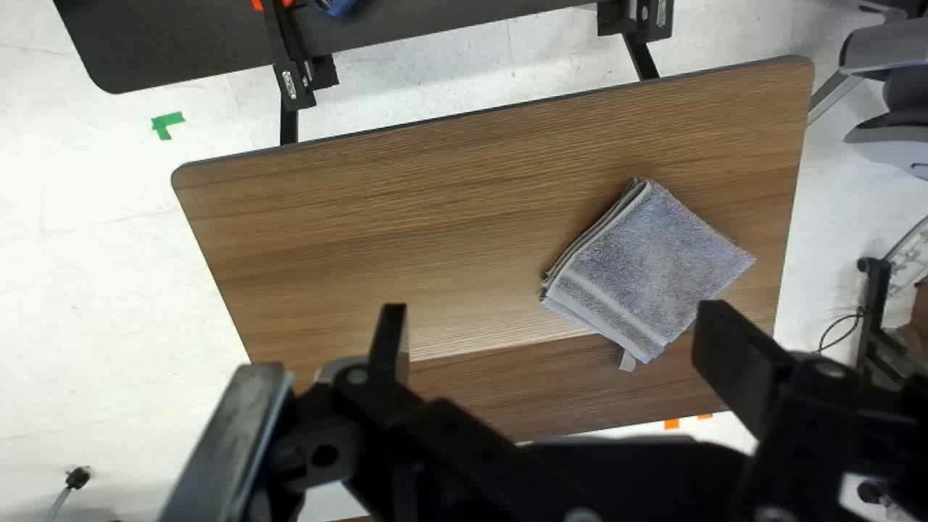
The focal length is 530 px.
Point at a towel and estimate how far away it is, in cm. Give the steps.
Pixel: (649, 263)
Endpoints: (590, 328), (696, 216)
Span in the image = √((696 - 590)² + (328 - 216)²) = 154 px
Physical span ≈ 17.1 cm
Distance = focal length × physical span / span in the image = 530 × 17.1 / 154 = 58.9 cm
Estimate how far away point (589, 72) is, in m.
1.256
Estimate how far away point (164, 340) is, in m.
1.513
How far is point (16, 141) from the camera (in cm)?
123.6
